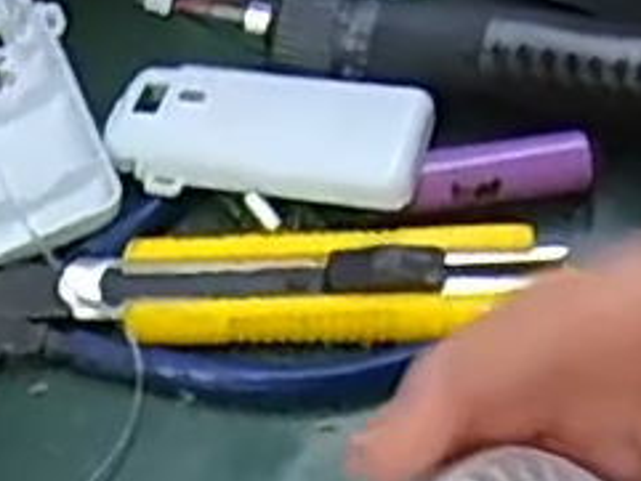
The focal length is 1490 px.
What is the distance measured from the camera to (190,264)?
419mm

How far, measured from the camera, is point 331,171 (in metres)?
0.426

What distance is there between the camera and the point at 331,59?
1.460 feet

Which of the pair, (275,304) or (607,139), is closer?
(275,304)

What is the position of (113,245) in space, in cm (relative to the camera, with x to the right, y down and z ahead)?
(-5.9, 0.2, 42.5)

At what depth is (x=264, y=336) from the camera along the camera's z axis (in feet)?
1.355

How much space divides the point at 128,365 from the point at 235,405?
31mm

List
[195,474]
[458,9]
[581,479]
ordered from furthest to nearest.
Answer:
[458,9], [195,474], [581,479]

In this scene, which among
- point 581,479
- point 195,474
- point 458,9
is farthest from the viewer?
point 458,9

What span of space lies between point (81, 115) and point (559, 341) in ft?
0.686

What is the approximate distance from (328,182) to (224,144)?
0.033m

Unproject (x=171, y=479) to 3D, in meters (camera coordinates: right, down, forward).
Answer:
(-0.040, 0.064, 0.400)

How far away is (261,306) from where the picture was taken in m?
0.409

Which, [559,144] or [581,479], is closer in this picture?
[581,479]

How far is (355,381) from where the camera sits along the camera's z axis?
16.23 inches

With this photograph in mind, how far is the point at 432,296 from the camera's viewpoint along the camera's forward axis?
0.414m

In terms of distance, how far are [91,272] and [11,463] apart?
0.058 meters

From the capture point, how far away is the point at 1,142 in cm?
44.1

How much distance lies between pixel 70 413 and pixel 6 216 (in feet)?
0.203

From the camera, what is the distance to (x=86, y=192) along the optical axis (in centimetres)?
42.7

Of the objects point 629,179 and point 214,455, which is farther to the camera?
point 629,179

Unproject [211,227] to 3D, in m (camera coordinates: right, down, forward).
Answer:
(-0.032, -0.004, 0.432)
